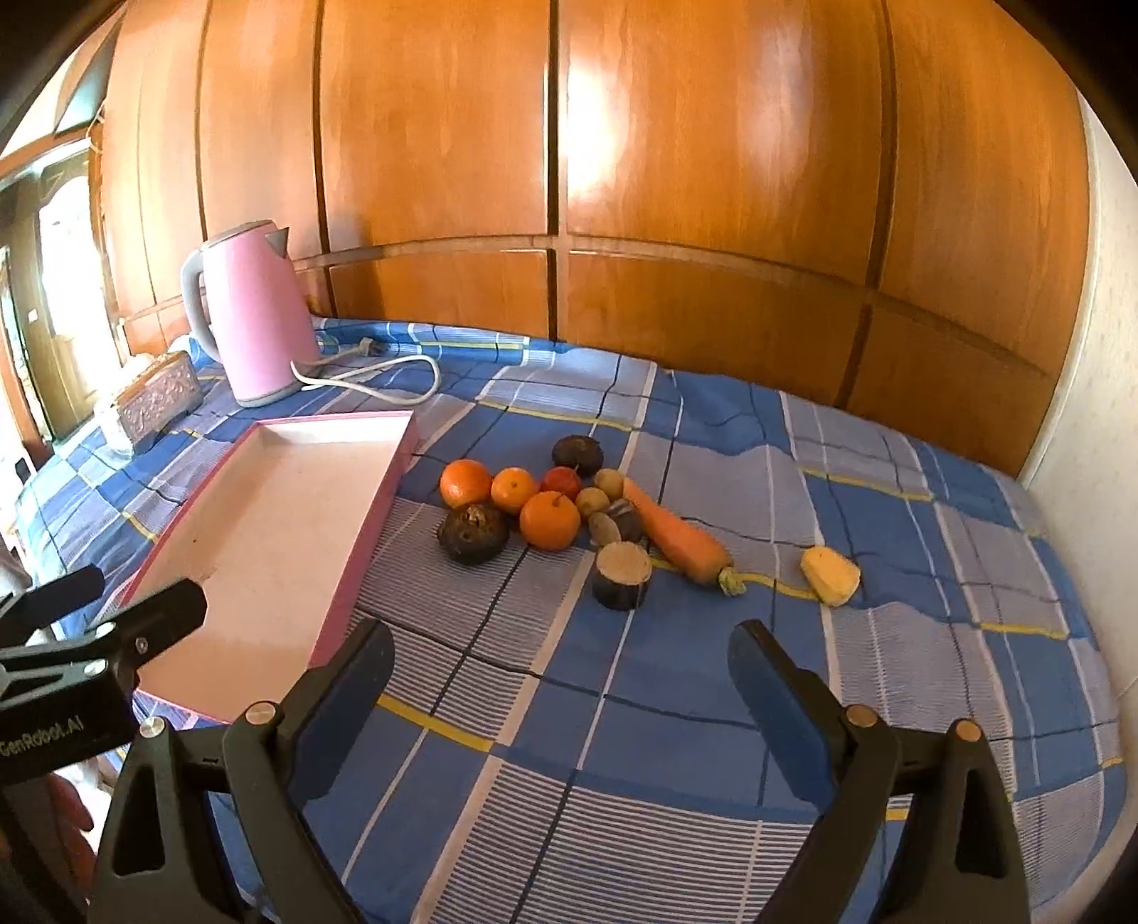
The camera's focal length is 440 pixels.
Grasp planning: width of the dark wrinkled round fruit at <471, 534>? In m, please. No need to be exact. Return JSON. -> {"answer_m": 0.05}
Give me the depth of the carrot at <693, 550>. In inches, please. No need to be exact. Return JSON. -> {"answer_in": 11}
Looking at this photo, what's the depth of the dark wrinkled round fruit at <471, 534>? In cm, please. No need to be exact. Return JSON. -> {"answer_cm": 28}
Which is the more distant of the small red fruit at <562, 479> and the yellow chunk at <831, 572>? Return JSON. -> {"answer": "small red fruit"}
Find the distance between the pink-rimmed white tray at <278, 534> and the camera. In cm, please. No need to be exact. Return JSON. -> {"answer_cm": 29}
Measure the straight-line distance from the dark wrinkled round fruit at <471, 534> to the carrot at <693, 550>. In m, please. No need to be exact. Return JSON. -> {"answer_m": 0.14}
